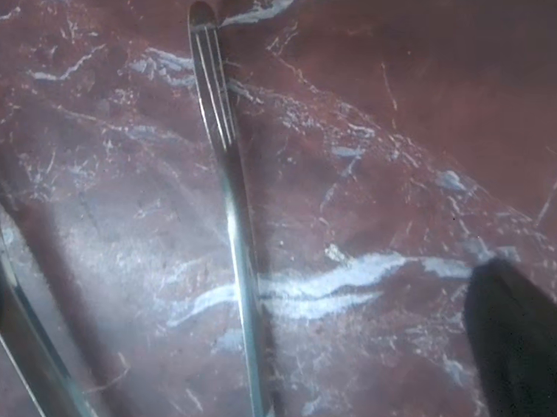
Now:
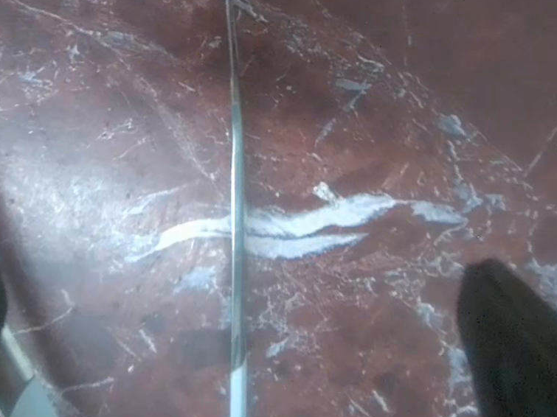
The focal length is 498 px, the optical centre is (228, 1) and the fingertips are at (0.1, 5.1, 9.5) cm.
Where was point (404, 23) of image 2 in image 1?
[387, 89]
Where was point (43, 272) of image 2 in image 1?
[102, 337]
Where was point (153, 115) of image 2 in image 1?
[176, 194]
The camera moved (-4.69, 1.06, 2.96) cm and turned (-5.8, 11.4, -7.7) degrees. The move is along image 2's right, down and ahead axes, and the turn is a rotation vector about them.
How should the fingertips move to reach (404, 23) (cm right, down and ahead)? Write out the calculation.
In image 1: (387, 89)
Lens distortion: small
Corrected for the turn = (387, 89) rotated by (5.8, -11.4, 7.7) degrees = (273, 48)
Parallax in x = 273 - 404 = -131 px
Pixels from centre = 273 - 228 = 45 px
Depth = (focal length · move right - pixels from centre · move ahead) / parallax = (498 · (-4.69) - 45 · 2.96) / (-131) = (-2335.62 - 133.2) / (-131) = -2468.82 / (-131) = 18.8 cm
Right of the camera = (x - centre x) · depth / focal length = (404 - 228) · 18.8 / 498 = 6.6 cm
Down from the camera = (y - centre y) · depth / focal length = (23 - 1) · 18.8 / 498 = 0.8 cm
Offset = (right, down, depth) - fingertips = (6.6, 0.8, 18.8) - (0.1, 5.1, 9.5) = (6.5, -4.3, 9.3) cm
Would the fingertips close on that exact spot? no
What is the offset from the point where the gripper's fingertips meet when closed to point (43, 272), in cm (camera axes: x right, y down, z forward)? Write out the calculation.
In image 1: (102, 337)
Lens distortion: small
Corrected for the turn = (102, 337) rotated by (5.8, -11.4, 7.7) degrees = (-42, 265)
Parallax in x = -42 - 43 = -85 px
Pixels from centre = -42 - 228 = -270 px
Depth = (focal length · move right - pixels from centre · move ahead) / parallax = (498 · (-4.69) - (-270) · 2.96) / (-85) = (-2335.62 - (-799.2)) / (-85) = -1536.42 / (-85) = 18.1 cm
Right of the camera ≈ -6.7 cm
Down from the camera ≈ 9.2 cm
Offset = (right, down, depth) - fingertips = (-6.7, 9.2, 18.1) - (0.1, 5.1, 9.5) = (-6.8, 4.1, 8.6) cm
Would the fingertips close on that exact spot? no
